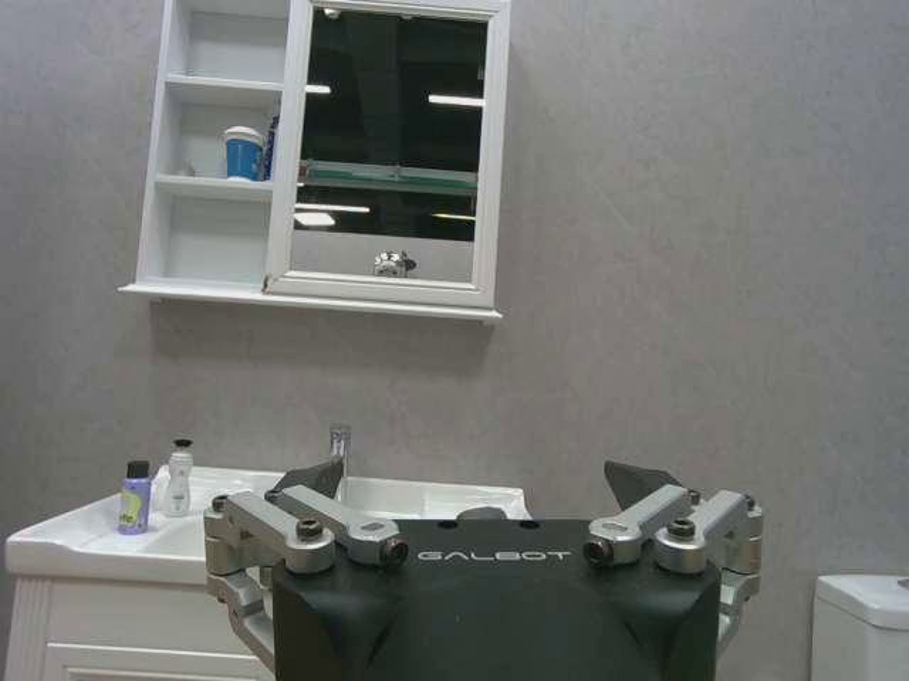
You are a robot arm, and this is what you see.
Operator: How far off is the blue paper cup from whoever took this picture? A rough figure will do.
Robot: 1193 millimeters
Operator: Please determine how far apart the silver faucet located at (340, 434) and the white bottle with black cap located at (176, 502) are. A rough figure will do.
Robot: 332 millimeters
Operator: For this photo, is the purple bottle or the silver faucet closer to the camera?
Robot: the purple bottle
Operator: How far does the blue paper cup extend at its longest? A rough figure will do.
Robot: 113 millimeters
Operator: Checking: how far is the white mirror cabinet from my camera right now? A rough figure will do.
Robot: 1188 millimeters
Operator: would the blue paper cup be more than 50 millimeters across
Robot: yes
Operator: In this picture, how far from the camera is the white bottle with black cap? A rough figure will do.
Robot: 1055 millimeters
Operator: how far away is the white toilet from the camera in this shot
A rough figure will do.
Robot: 1120 millimeters
